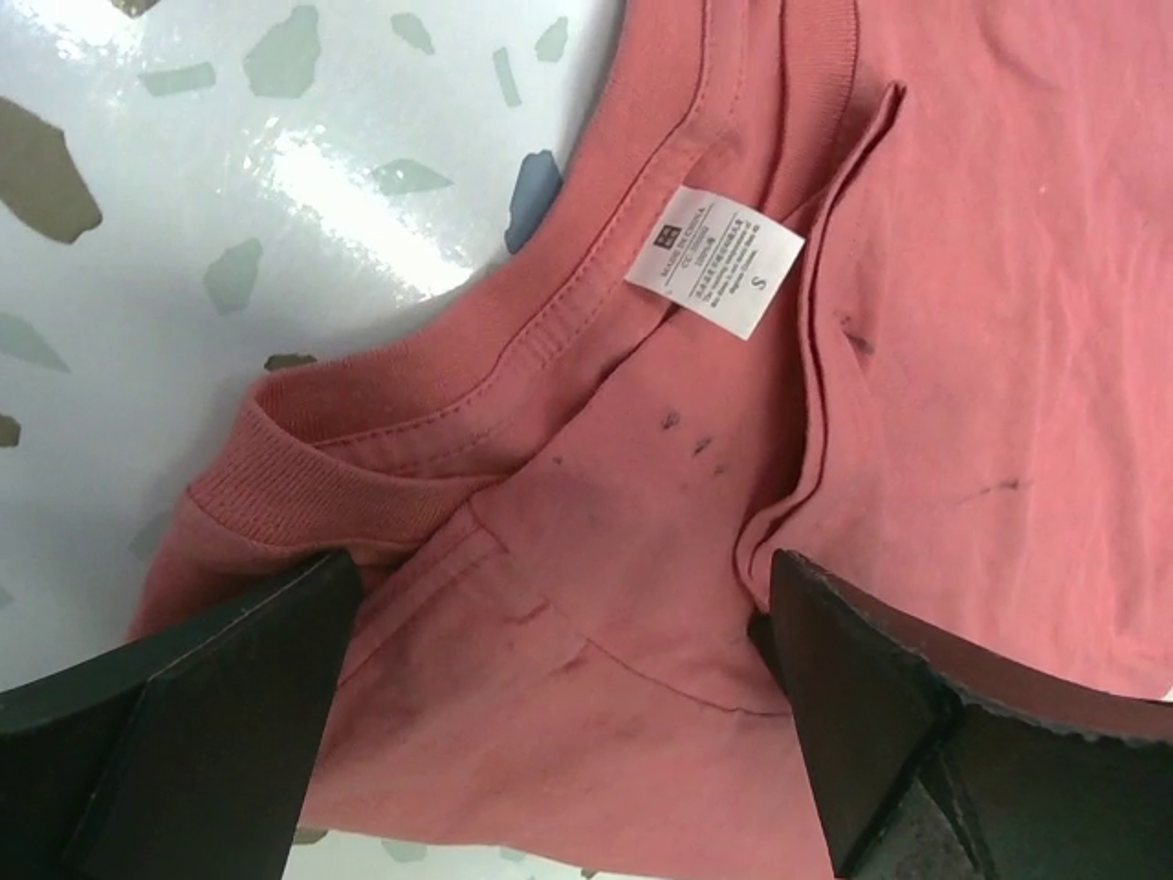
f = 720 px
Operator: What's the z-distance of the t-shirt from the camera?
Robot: 17.2 centimetres
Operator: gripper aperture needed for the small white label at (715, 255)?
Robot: 3.1 centimetres
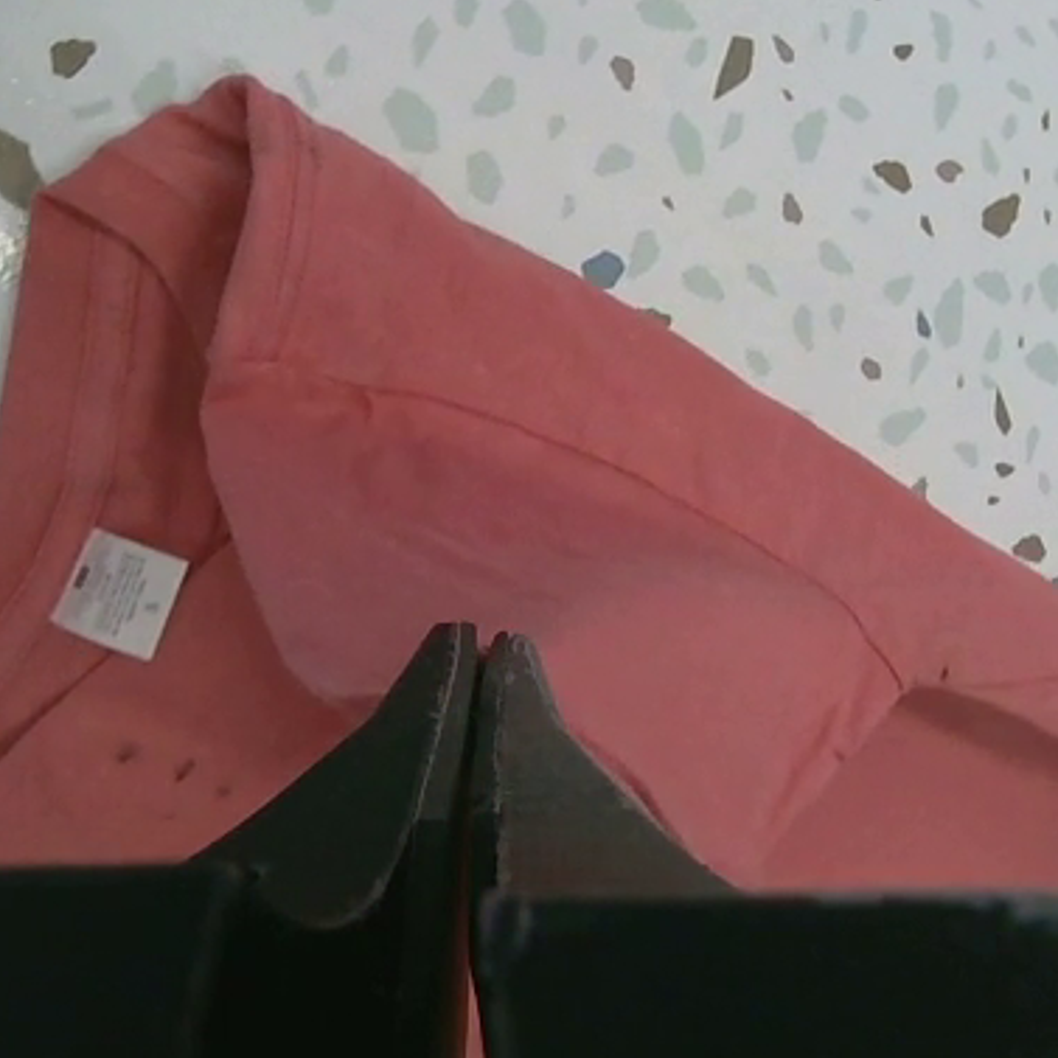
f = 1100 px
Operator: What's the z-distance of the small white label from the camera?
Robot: 28.1 centimetres
